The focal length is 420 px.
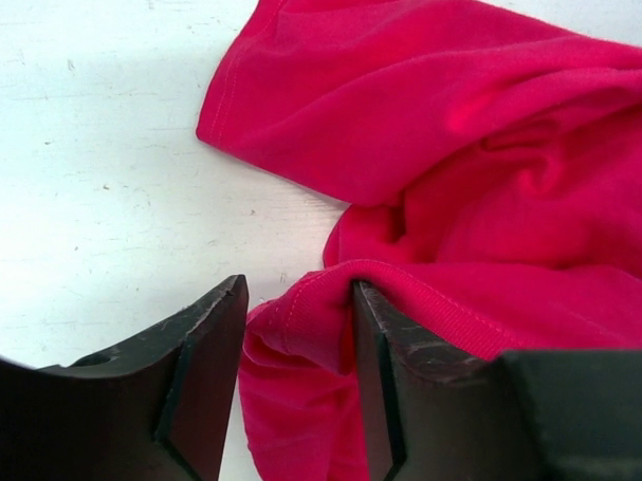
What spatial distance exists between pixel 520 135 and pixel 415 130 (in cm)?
4.2

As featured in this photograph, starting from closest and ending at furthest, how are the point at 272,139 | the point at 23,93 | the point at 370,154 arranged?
1. the point at 370,154
2. the point at 272,139
3. the point at 23,93

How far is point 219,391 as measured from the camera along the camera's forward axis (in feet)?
0.373

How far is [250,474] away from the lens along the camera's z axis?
263 millimetres

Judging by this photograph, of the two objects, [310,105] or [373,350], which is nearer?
[373,350]

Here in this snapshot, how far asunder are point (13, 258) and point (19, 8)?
0.161 meters

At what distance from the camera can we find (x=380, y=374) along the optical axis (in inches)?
3.43

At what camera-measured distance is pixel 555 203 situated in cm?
16.7

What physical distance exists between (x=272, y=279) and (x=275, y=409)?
0.086 m

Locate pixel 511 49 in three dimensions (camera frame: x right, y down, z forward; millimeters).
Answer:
(76, -76, 166)

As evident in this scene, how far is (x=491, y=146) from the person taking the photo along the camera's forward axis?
177mm

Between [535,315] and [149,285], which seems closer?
[535,315]

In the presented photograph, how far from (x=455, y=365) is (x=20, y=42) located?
324mm

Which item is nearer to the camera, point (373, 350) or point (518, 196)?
point (373, 350)

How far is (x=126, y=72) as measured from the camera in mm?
262

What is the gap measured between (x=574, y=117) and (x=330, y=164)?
11.4 cm

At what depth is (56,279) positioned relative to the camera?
26.1cm

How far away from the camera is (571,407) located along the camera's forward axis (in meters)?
0.032

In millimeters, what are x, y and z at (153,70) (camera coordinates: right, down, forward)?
(-107, -109, 263)

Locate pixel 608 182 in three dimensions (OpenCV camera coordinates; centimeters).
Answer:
(11.0, -2.2, 15.9)

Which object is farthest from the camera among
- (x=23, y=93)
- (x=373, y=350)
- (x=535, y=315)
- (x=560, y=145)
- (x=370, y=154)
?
(x=23, y=93)

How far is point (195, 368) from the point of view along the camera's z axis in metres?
0.091

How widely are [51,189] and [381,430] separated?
0.265 m
